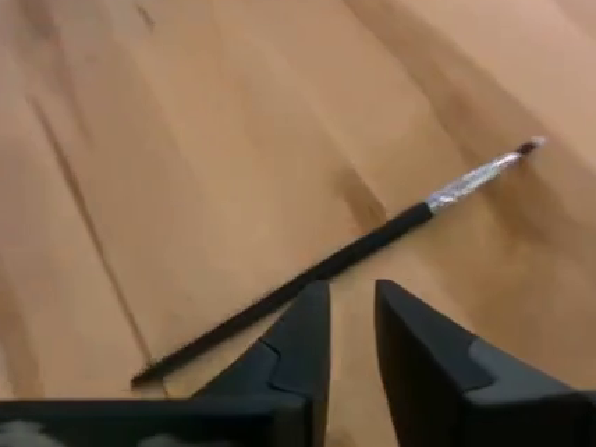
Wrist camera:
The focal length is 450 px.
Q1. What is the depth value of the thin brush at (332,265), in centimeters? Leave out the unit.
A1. 13.7

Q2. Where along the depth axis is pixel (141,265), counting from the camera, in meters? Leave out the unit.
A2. 0.152

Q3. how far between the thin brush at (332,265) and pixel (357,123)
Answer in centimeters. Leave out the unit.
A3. 4.9

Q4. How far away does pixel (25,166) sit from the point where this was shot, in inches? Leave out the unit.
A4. 6.9

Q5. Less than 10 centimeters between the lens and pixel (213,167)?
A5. no

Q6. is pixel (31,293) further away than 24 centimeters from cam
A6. no

